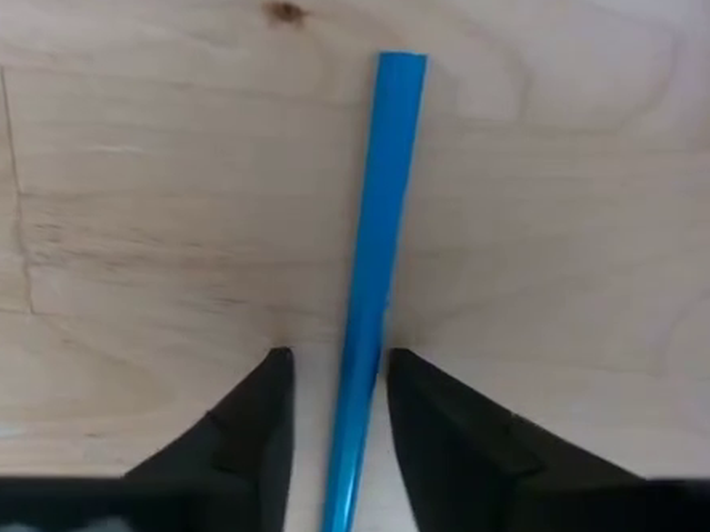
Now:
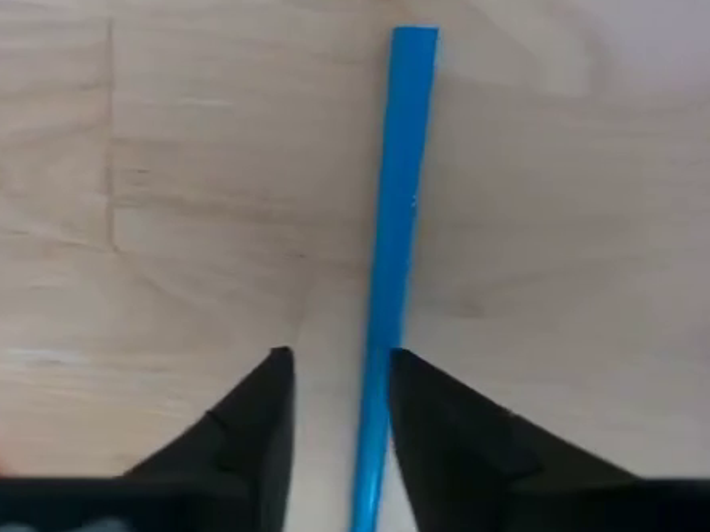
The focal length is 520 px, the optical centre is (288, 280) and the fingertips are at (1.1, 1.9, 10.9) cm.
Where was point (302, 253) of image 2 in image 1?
[246, 300]
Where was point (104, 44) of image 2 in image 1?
out of view
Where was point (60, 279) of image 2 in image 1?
out of view
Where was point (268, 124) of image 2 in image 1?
[195, 167]
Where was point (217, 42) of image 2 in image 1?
[126, 83]
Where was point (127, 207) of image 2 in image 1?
[44, 265]
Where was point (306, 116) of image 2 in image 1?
[237, 157]
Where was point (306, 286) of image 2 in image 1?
[256, 333]
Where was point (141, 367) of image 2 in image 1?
[80, 434]
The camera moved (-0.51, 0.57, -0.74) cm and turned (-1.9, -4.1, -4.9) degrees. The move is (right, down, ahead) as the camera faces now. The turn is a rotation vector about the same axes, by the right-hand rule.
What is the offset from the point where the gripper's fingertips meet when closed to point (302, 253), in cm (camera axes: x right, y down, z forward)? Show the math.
Same point in image 1: (246, 300)
Lens distortion: small
Corrected for the turn = (246, 300) rotated by (1.9, 4.1, 4.9) degrees = (282, 281)
Parallax in y = 281 - 253 = 28 px
Pixels from centre = 281 - 280 = 1 px
Depth = (focal length * move down - pixels from centre * move ahead) / parallax = (520 * 0.57 - 1 * (-0.74)) / 28 = (296.4 - (-0.74)) / 28 = 297.14 / 28 = 10.6 cm
Right of the camera = (x - centre x) * depth / focal length = (302 - 288) * 10.6 / 520 = 0.3 cm
Down from the camera = (y - centre y) * depth / focal length = (253 - 280) * 10.6 / 520 = -0.6 cm
From the fingertips = (right, down, depth) - fingertips = (0.3, -0.6, 10.6) - (1.1, 1.9, 10.9) = (-0.8, -2.5, -0.3) cm
Between the fingers? no
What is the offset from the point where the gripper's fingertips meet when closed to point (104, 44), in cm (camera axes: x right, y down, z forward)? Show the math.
Same point in image 1: out of view, so can't triangulate
Estimated depth: about 9.6 cm
Right of the camera = (x - centre x) * depth / focal length = (104 - 288) * 9.6 / 520 = -3.4 cm
Down from the camera = (y - centre y) * depth / focal length = (44 - 280) * 9.6 / 520 = -4.4 cm
From the fingertips = (right, down, depth) - fingertips = (-3.4, -4.4, 9.6) - (1.1, 1.9, 10.9) = (-4.5, -6.3, -1.3) cm
Between the fingers? no
